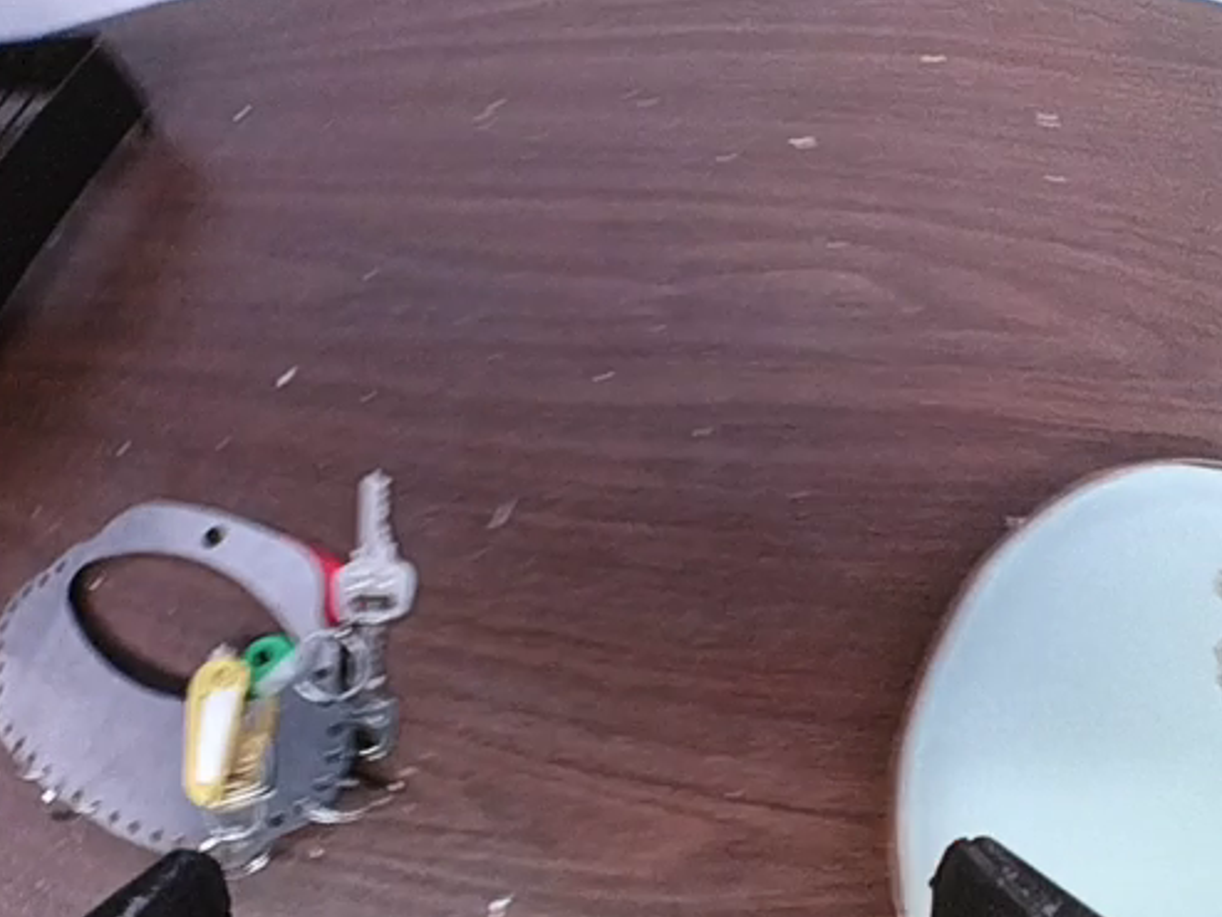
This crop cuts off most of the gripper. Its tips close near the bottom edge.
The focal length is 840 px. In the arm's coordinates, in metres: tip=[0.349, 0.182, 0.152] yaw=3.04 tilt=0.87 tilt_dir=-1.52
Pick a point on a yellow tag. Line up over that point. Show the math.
Yellow tag: pixel (219, 687)
Where the gripper would land: (670, 860)
Gap right in the image ≈ -0.138 m
Gap up in the image ≈ 0.050 m
Image right, in the arm's axes = (cos(yaw), sin(yaw)) = (cos(3.04), sin(3.04)) = (-0.995, 0.101)
Image up, in the arm's axes = (-sin(yaw), cos(yaw)) = (-0.101, -0.995)
Move = gap right × image right + gap up × image up = -0.138 × (-0.995, 0.101) + 0.050 × (-0.101, -0.995) = (0.132, -0.064) m
New position = tip + move = (0.349, 0.182) + (0.132, -0.064) = (0.481, 0.118) m
Distance to move = √(0.132² + (-0.064)²) = 0.147 m
Lined up already (within 0.02 m)? 0.147 ≥ 0.02, so no
